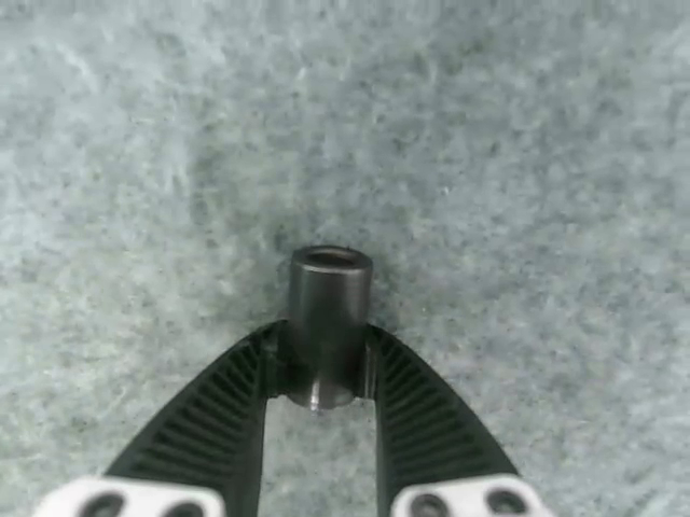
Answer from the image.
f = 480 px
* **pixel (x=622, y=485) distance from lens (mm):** 132
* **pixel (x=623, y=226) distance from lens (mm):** 114
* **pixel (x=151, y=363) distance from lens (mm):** 127
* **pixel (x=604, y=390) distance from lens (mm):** 125
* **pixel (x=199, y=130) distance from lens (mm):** 110
